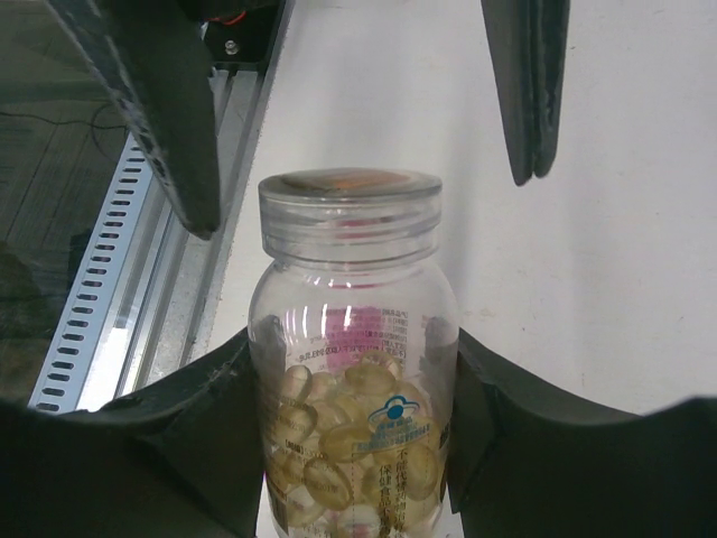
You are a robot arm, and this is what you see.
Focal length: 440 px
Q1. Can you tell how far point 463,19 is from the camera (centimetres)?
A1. Roughly 41.8 centimetres

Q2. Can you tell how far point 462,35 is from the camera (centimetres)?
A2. Roughly 41.1 centimetres

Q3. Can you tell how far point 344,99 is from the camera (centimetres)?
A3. Roughly 39.4 centimetres

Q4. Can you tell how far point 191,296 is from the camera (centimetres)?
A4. Roughly 34.1 centimetres

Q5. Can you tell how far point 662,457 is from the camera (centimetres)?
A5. Roughly 4.1 centimetres

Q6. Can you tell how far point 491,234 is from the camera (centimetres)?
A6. Roughly 33.6 centimetres

